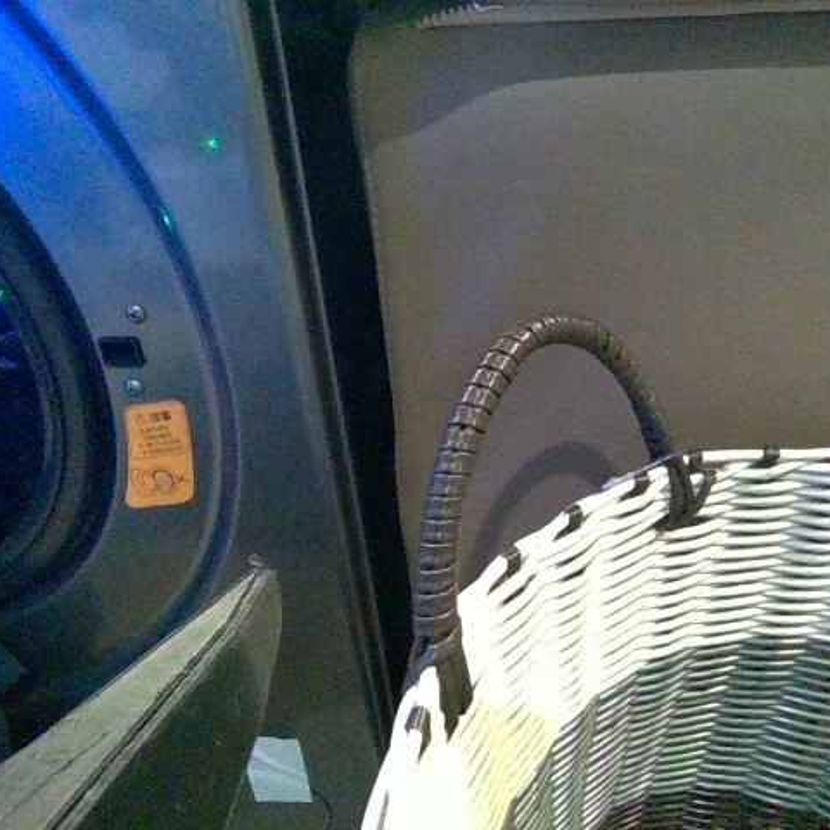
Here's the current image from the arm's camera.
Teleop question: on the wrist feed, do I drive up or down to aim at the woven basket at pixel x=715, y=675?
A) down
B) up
A)
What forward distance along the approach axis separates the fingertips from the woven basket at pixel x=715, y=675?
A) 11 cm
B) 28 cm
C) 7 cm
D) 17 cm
D)
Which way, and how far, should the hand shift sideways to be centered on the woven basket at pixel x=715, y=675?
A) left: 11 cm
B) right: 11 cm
B)
